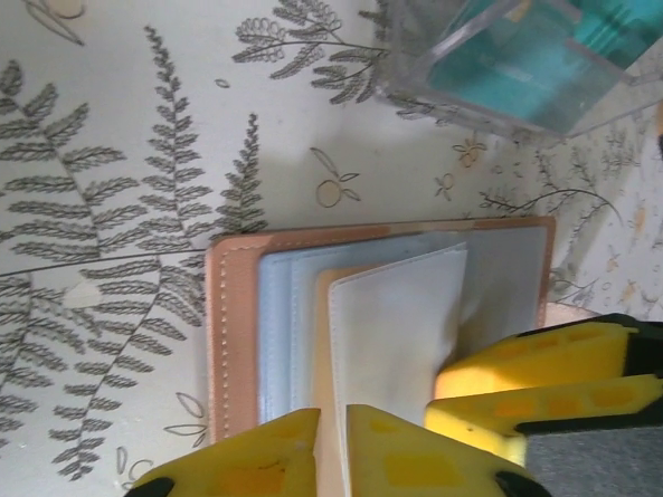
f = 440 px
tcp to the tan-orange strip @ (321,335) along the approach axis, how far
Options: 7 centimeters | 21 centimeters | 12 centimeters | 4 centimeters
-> 4 centimeters
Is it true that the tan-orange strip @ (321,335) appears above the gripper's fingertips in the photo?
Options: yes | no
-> yes
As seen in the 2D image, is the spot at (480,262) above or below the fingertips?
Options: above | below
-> above
